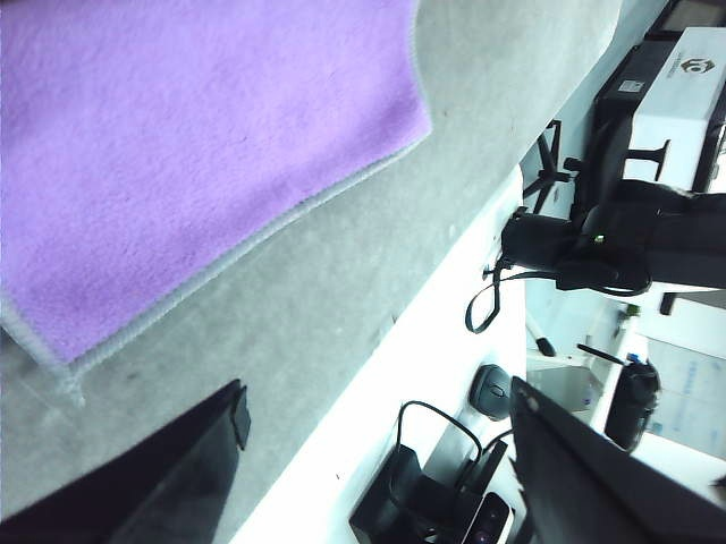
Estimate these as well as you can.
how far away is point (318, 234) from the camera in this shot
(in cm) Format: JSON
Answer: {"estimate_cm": 30}
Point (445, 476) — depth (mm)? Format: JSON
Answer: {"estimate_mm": 579}
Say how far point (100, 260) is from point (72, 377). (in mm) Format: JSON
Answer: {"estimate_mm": 50}
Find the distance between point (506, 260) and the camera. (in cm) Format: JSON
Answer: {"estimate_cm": 56}
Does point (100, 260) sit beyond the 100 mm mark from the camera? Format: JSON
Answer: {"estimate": true}
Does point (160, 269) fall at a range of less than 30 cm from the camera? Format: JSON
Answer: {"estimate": true}
